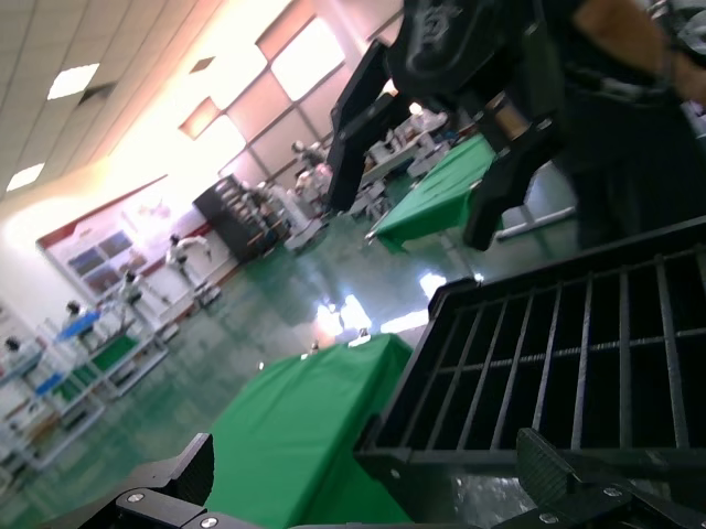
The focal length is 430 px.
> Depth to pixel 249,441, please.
Estimated at 3.5 ft.
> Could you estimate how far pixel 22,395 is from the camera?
It's roughly 18.9 ft from the lens.
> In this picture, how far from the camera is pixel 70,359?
Estimated at 20.3 ft.
